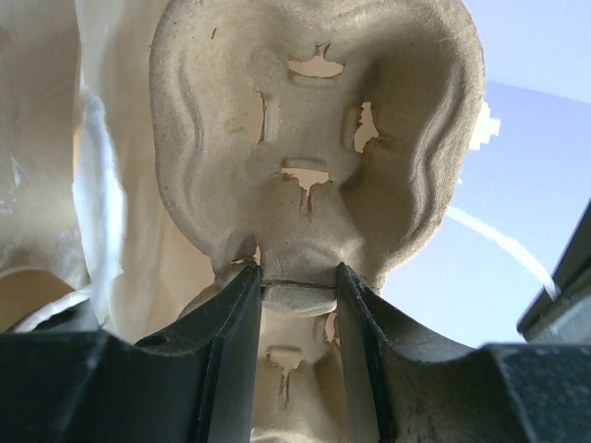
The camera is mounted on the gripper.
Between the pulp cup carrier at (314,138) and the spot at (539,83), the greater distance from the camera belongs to the spot at (539,83).
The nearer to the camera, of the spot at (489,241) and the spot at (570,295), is the spot at (570,295).
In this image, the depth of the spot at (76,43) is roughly 28 centimeters.
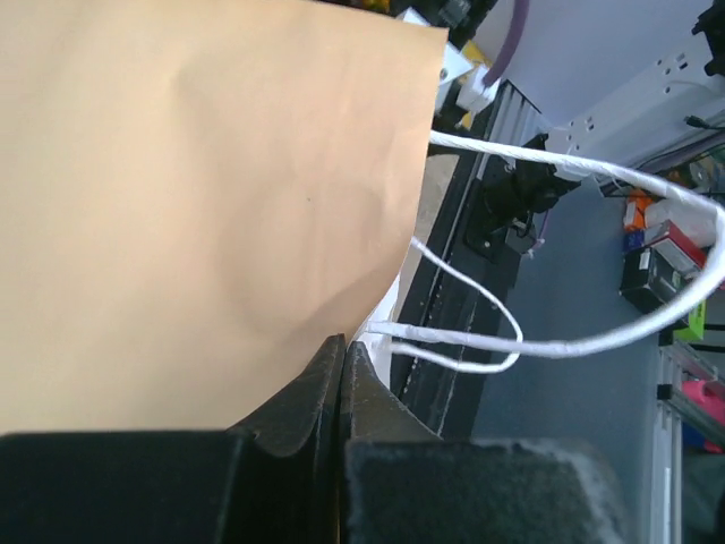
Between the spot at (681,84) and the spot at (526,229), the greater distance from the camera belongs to the spot at (526,229).
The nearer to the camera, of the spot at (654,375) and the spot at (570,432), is the spot at (570,432).
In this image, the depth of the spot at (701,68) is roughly 41 centimeters.
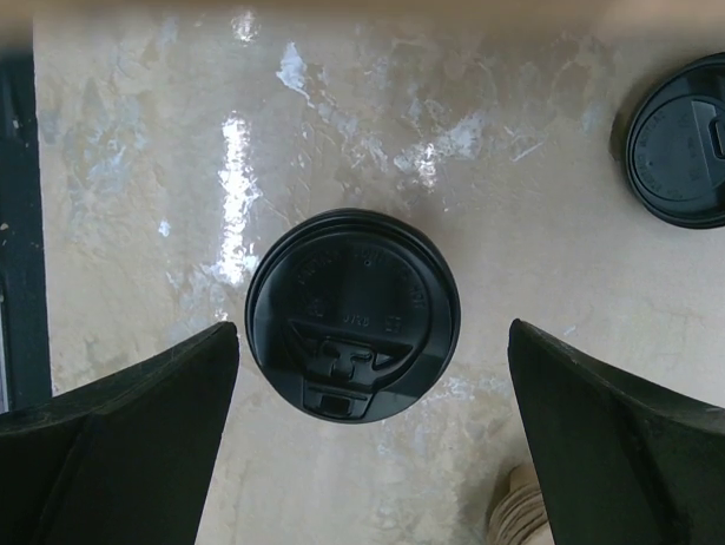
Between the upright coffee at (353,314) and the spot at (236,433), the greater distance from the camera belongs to the spot at (236,433).
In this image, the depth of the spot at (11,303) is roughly 29 centimeters.
